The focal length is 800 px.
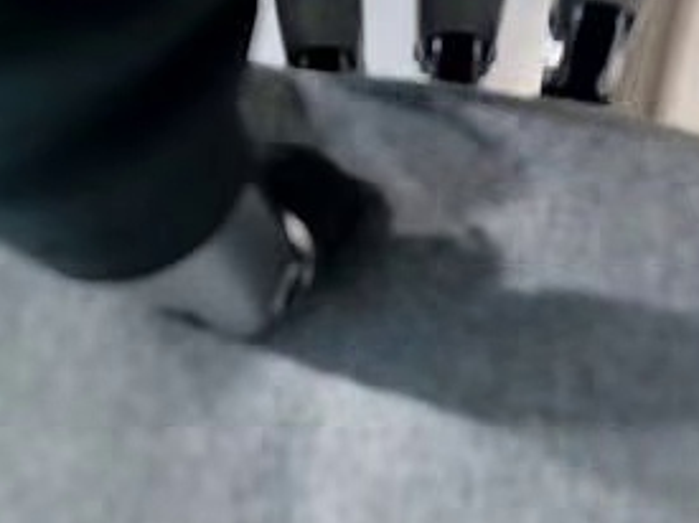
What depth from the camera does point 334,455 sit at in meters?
0.09

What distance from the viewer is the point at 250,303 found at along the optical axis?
0.307 ft

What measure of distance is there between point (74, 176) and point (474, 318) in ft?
0.16

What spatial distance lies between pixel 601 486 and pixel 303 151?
0.193 ft

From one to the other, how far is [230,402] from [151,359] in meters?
0.01

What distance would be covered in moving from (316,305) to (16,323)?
3.8 cm

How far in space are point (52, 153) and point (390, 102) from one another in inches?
2.24

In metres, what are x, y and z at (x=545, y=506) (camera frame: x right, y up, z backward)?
(0.020, -0.025, -0.082)

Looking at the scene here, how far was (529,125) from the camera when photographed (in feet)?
0.36

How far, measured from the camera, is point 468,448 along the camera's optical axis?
0.09m

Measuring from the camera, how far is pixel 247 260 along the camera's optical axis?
0.09m

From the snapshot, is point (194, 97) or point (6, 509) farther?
point (6, 509)

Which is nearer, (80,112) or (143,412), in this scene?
(80,112)

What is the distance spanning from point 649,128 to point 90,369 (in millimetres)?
79

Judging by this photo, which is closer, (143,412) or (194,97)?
(194,97)

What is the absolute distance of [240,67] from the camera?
0.241 feet

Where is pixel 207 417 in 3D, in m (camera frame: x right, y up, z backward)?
(-0.017, -0.019, -0.097)

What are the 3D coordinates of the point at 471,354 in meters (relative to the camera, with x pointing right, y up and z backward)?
(0.015, -0.011, -0.094)

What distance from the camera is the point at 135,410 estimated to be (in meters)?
0.10

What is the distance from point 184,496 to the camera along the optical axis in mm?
92

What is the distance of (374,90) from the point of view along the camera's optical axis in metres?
0.12
